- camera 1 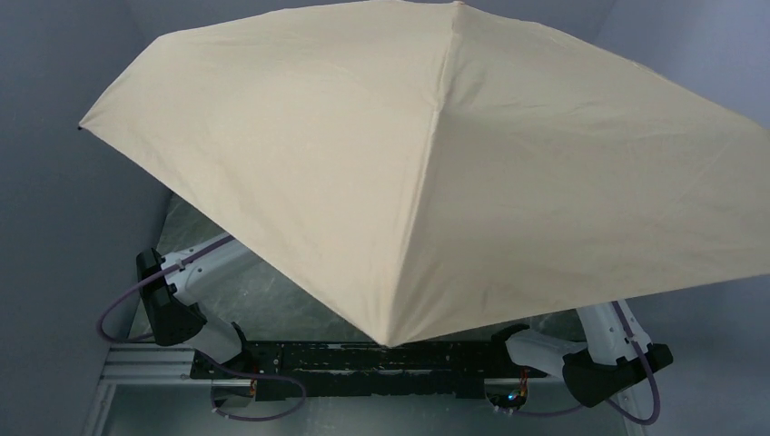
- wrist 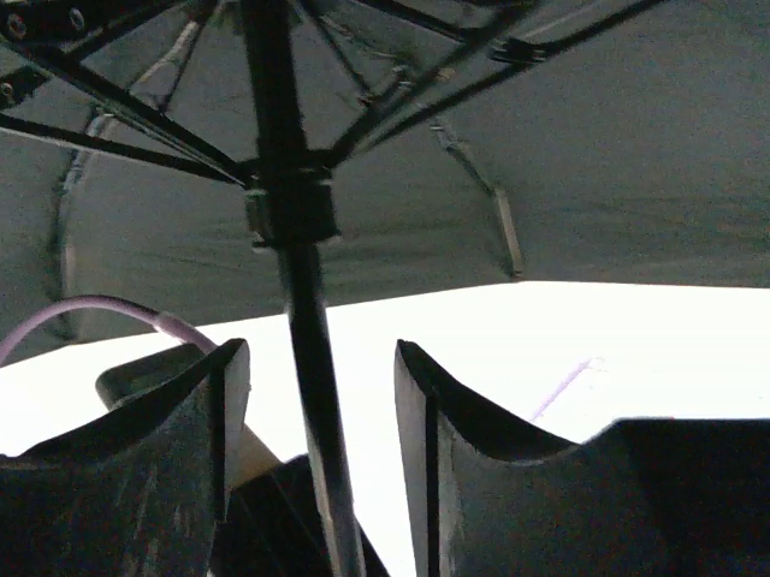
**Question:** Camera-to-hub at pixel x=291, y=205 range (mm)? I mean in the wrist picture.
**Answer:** Somewhere near 125 mm.

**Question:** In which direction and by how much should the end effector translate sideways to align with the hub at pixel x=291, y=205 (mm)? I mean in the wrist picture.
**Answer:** About 6 mm left.

